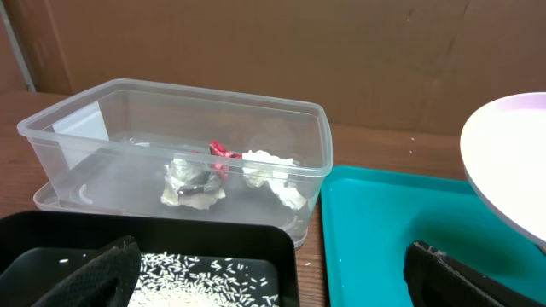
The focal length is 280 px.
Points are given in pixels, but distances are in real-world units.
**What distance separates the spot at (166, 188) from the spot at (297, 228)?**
14.3 centimeters.

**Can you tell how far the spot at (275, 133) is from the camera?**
42.9 centimeters.

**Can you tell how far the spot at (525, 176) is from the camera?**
24.6 centimeters.

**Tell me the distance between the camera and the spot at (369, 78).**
57.2 centimeters.

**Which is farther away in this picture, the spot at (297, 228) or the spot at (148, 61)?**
The spot at (148, 61).

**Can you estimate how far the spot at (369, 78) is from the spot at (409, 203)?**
28.9 centimeters.

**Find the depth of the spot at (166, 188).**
28.1 centimeters.

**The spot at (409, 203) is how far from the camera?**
39.2 centimeters.

